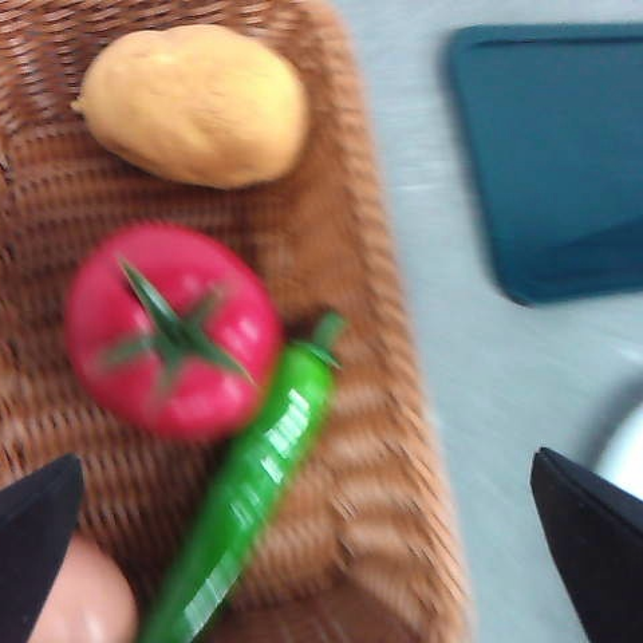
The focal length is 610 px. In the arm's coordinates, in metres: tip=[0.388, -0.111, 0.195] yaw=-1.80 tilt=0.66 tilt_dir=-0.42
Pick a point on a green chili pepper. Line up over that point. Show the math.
Green chili pepper: at (253, 489)
Going straight down, the gripper lands at: (265, 486)
Offset right in the picture: about -0.005 m
Offset up in the picture: about -0.001 m
Picture right, in the arm's axes = (cos(yaw), sin(yaw)) = (cos(-1.80), sin(-1.80)) = (-0.227, -0.974)
Picture up, in the arm's axes = (-sin(yaw), cos(yaw)) = (0.974, -0.227)
Move = offset right * picture right + offset up * picture up = -0.005 * (-0.227, -0.974) + (-0.001) * (0.974, -0.227) = (0.000, 0.005) m
Goal = tip + move = (0.388, -0.111) + (0.000, 0.005) = (0.388, -0.106) m
Distance to move = sqrt(0.000^2 + 0.005^2) = 0.005 m
Lined up before the move (within 0.02 m)? 0.005 < 0.02, so yes
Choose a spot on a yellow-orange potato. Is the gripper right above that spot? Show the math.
Yellow-orange potato: at (196, 102)
Going straight down, the gripper lands at: (265, 486)
Offset right in the picture: about -0.033 m
Offset up in the picture: about 0.146 m
Picture right, in the arm's axes = (cos(yaw), sin(yaw)) = (cos(-1.80), sin(-1.80)) = (-0.227, -0.974)
Picture up, in the arm's axes = (-sin(yaw), cos(yaw)) = (0.974, -0.227)
Move = offset right * picture right + offset up * picture up = -0.033 * (-0.227, -0.974) + 0.146 * (0.974, -0.227) = (0.150, -0.001) m
Goal = tip + move = (0.388, -0.111) + (0.150, -0.001) = (0.538, -0.112) m
Distance to move = sqrt(0.150^2 + (-0.001)^2) = 0.150 m
Lined up (within 0.02 m)? 0.150 >= 0.02, so no
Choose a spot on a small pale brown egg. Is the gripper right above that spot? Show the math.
Small pale brown egg: at (87, 604)
Going straight down, the gripper lands at: (265, 486)
Offset right in the picture: about -0.063 m
Offset up in the picture: about -0.041 m
Picture right, in the arm's axes = (cos(yaw), sin(yaw)) = (cos(-1.80), sin(-1.80)) = (-0.227, -0.974)
Picture up, in the arm's axes = (-sin(yaw), cos(yaw)) = (0.974, -0.227)
Move = offset right * picture right + offset up * picture up = -0.063 * (-0.227, -0.974) + (-0.041) * (0.974, -0.227) = (-0.026, 0.071) m
Goal = tip + move = (0.388, -0.111) + (-0.026, 0.071) = (0.362, -0.040) m
Distance to move = sqrt((-0.026)^2 + 0.071^2) = 0.076 m
Lined up (within 0.02 m)? 0.076 >= 0.02, so no
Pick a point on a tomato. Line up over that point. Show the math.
Tomato: at (173, 331)
Going straight down, the gripper lands at: (265, 486)
Offset right in the picture: about -0.037 m
Offset up in the picture: about 0.052 m
Picture right, in the arm's axes = (cos(yaw), sin(yaw)) = (cos(-1.80), sin(-1.80)) = (-0.227, -0.974)
Picture up, in the arm's axes = (-sin(yaw), cos(yaw)) = (0.974, -0.227)
Move = offset right * picture right + offset up * picture up = -0.037 * (-0.227, -0.974) + 0.052 * (0.974, -0.227) = (0.059, 0.024) m
Goal = tip + move = (0.388, -0.111) + (0.059, 0.024) = (0.447, -0.087) m
Distance to move = sqrt(0.059^2 + 0.024^2) = 0.064 m
Lined up before the move (within 0.02 m)? 0.064 >= 0.02, so no
